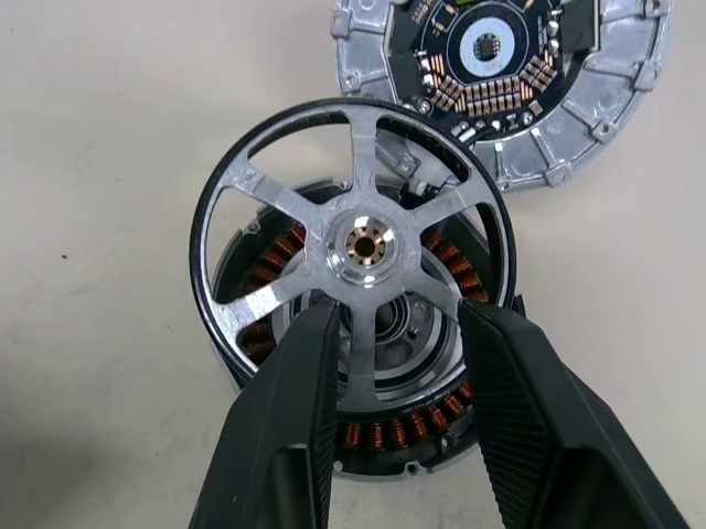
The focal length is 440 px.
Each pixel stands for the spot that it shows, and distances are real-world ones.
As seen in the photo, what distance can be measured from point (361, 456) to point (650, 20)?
0.14m

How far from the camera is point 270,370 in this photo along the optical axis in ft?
0.23

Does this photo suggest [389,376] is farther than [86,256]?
No

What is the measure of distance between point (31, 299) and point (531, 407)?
0.507 ft

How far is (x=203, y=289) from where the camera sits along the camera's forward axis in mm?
104

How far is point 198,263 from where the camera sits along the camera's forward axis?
0.10 meters

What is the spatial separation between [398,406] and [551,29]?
11.9 cm

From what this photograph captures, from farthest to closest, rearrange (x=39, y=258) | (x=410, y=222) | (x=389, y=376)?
(x=39, y=258) → (x=389, y=376) → (x=410, y=222)

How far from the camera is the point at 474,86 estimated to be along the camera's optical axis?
0.14m

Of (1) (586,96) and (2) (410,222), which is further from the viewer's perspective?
(1) (586,96)

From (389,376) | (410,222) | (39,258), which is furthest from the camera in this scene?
(39,258)

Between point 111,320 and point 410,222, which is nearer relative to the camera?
point 410,222

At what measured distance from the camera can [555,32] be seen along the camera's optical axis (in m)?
0.13

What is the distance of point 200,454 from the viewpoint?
130 millimetres

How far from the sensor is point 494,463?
7.7 centimetres

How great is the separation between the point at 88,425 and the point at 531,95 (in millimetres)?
170

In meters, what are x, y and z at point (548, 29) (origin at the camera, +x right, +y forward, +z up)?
(0.060, 0.128, 0.070)

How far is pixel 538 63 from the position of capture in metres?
0.13

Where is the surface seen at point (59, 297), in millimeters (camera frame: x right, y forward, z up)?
(-97, 144, -11)

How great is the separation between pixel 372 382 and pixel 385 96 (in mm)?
88

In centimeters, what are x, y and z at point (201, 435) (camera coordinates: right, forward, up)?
(-4.5, 13.2, -5.2)

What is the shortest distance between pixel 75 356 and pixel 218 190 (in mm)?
80

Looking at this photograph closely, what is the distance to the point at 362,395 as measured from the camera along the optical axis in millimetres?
115
